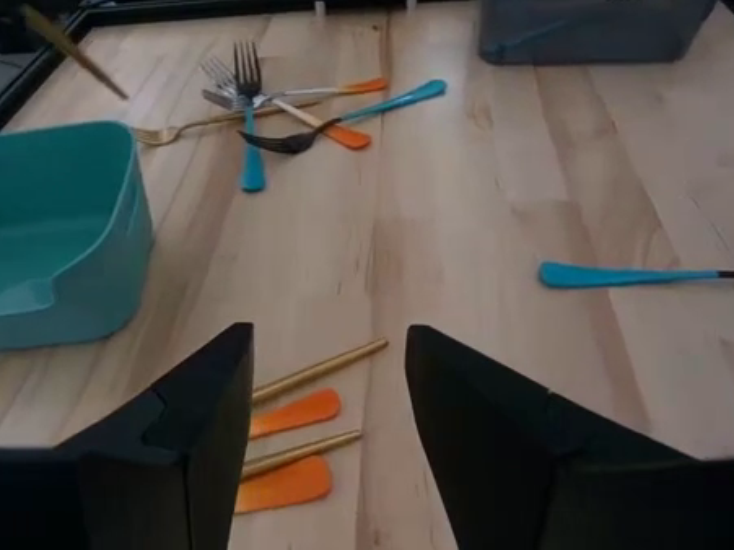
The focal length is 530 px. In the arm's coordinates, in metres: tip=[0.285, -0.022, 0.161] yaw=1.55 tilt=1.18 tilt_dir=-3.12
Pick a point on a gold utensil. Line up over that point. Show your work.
Gold utensil: pixel (259, 466)
Where the gripper would land: below the picture
Offset right in the picture ≈ -0.043 m
Offset up in the picture ≈ 0.057 m
Picture right, in the arm's axes = (cos(yaw), sin(yaw)) = (cos(1.55), sin(1.55)) = (0.021, 1.000)
Picture up, in the arm's axes = (-sin(yaw), cos(yaw)) = (-1.000, 0.021)
Move = offset right · picture right + offset up · picture up = -0.043 · (0.021, 1.000) + 0.057 · (-1.000, 0.021) = (-0.058, -0.042) m
Target = tip + move = (0.285, -0.022) + (-0.058, -0.042) = (0.227, -0.064) m
Length of the move = √((-0.058)² + (-0.042)²) = 0.072 m
Lined up before the move (within 0.02 m)? 0.072 ≥ 0.02, so no
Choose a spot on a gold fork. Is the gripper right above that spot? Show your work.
Gold fork: pixel (165, 135)
Where the gripper would land: below the picture
Offset right in the picture ≈ -0.140 m
Offset up in the picture ≈ 0.368 m
Picture right, in the arm's axes = (cos(yaw), sin(yaw)) = (cos(1.55), sin(1.55)) = (0.021, 1.000)
Picture up, in the arm's axes = (-sin(yaw), cos(yaw)) = (-1.000, 0.021)
Move = offset right · picture right + offset up · picture up = -0.140 · (0.021, 1.000) + 0.368 · (-1.000, 0.021) = (-0.371, -0.132) m
Target = tip + move = (0.285, -0.022) + (-0.371, -0.132) = (-0.086, -0.154) m
Length of the move = √((-0.371)² + (-0.132)²) = 0.394 m
Lined up (within 0.02 m)? 0.394 ≥ 0.02, so no
